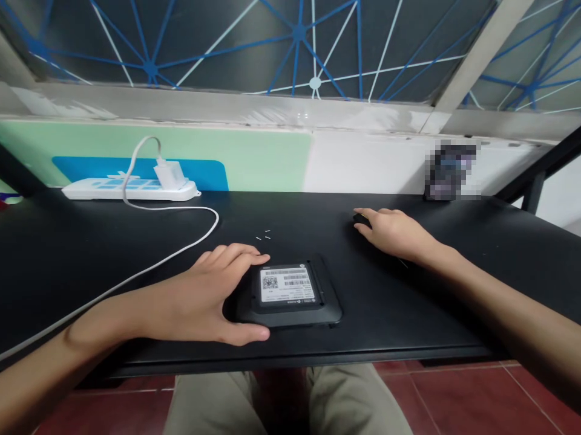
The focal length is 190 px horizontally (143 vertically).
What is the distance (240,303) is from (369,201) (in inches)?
16.81

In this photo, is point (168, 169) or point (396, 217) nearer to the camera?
point (396, 217)

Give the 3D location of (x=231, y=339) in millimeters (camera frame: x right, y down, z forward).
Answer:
(-50, 137, 160)

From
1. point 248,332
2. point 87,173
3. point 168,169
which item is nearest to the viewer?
point 248,332

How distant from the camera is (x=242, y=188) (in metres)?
0.467

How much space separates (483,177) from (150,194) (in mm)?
701

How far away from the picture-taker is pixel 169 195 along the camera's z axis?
374mm

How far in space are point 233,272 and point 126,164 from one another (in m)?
0.427

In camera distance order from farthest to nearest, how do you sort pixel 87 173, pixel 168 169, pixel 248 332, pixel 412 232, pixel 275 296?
pixel 87 173
pixel 168 169
pixel 412 232
pixel 275 296
pixel 248 332

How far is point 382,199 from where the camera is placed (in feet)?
1.646

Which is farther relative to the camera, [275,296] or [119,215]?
[119,215]

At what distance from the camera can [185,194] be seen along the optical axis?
0.390 meters

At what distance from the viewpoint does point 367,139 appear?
41.5cm

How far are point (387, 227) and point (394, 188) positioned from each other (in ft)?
0.913

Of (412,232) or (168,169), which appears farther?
(168,169)

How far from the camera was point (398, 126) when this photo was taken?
443mm

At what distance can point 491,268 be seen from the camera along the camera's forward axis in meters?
0.474

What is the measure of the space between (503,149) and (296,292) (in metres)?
0.589

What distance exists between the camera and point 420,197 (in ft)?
1.644

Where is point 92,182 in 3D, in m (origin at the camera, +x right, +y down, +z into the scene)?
(-0.417, -0.097, 0.381)

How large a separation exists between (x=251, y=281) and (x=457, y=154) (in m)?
0.541

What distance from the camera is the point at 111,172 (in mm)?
400

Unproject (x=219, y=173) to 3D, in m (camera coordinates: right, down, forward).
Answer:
(-0.161, -0.132, 0.427)
